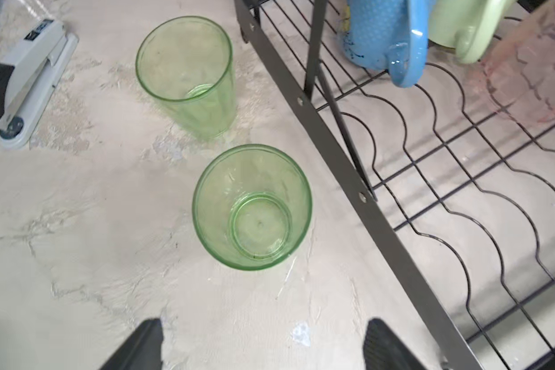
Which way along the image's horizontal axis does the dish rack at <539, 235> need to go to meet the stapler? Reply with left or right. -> Left
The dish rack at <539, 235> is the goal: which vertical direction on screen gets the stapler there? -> Down
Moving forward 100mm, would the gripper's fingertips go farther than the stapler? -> No
